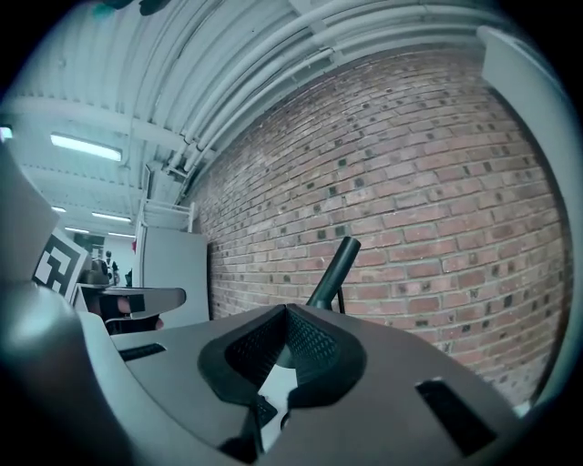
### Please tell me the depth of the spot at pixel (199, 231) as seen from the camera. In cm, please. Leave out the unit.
137.2

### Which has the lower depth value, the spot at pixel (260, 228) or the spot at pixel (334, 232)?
spot at pixel (334, 232)

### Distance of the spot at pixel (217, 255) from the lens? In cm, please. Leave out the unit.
105.5

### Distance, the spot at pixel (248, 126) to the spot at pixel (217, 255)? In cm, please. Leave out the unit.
126.3

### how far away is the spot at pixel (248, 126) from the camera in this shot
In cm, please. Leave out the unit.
112.5

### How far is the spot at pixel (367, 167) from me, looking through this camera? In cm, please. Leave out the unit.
47.3

